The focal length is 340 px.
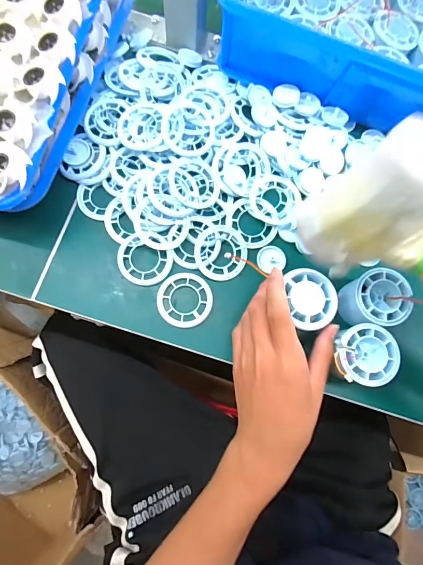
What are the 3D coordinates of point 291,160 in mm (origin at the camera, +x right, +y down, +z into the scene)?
(89, -136, 387)

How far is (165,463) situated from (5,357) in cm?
38.6

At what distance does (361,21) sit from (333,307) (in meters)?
0.326

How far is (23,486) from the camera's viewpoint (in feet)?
2.835

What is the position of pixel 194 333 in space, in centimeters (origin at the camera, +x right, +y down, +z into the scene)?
(-1.7, 5.3, 35.6)

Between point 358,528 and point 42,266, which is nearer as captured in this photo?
point 42,266

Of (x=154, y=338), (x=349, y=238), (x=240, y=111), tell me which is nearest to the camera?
(x=349, y=238)

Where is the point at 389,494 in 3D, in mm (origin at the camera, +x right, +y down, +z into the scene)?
(251, 298, 486)

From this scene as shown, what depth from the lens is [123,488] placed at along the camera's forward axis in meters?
0.479

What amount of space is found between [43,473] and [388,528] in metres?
0.771

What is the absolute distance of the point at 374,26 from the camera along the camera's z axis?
0.384m

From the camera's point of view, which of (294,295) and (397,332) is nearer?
(294,295)

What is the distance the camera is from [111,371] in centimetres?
52.3

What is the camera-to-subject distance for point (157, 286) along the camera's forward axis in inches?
14.39

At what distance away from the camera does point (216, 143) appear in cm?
38.3

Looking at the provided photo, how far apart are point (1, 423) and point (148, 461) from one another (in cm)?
49.3

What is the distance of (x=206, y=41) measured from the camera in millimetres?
438

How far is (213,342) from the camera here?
35.7cm

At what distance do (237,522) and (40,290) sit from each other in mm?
289

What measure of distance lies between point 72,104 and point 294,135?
0.249 meters

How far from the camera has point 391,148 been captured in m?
0.212

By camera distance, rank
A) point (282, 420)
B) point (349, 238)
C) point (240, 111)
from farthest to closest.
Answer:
point (240, 111), point (282, 420), point (349, 238)

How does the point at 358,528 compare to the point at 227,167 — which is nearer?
the point at 227,167
